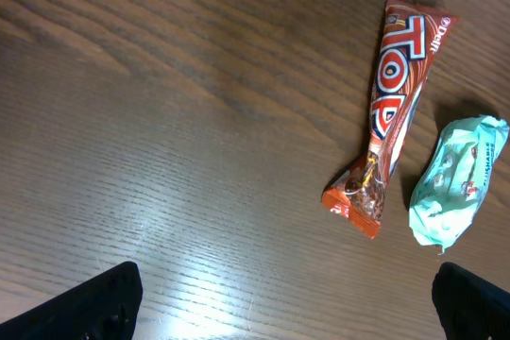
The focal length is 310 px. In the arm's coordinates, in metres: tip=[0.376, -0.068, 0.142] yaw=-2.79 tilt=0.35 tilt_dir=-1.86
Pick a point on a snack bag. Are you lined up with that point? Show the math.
Snack bag: pixel (417, 26)
Spot straight below the gripper: (243, 179)
Error right in the image ≈ 0.120 m
Error up in the image ≈ 0.114 m
Image right, in the arm's axes = (cos(yaw), sin(yaw)) = (cos(-2.79), sin(-2.79)) = (-0.939, -0.344)
Image up, in the arm's axes = (-sin(yaw), cos(yaw)) = (0.344, -0.939)
Move = error right · image right + error up · image up = 0.120 · (-0.939, -0.344) + 0.114 · (0.344, -0.939) = (-0.073, -0.148) m
Goal = tip + move = (0.376, -0.068) + (-0.073, -0.148) = (0.303, -0.216) m
Distance to move = √((-0.073)² + (-0.148)²) = 0.165 m
Lined up (within 0.02 m)? 0.165 ≥ 0.02, so no
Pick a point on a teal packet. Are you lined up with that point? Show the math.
Teal packet: pixel (449, 195)
Spot straight below the gripper: (243, 179)
Error right in the image ≈ 0.159 m
Error up in the image ≈ -0.009 m
Image right, in the arm's axes = (cos(yaw), sin(yaw)) = (cos(-2.79), sin(-2.79)) = (-0.939, -0.344)
Image up, in the arm's axes = (-sin(yaw), cos(yaw)) = (0.344, -0.939)
Move = error right · image right + error up · image up = 0.159 · (-0.939, -0.344) + (-0.009) · (0.344, -0.939) = (-0.152, -0.046) m
Goal = tip + move = (0.376, -0.068) + (-0.152, -0.046) = (0.224, -0.114) m
Distance to move = √((-0.152)² + (-0.046)²) = 0.159 m
Lined up (within 0.02 m)? 0.159 ≥ 0.02, so no
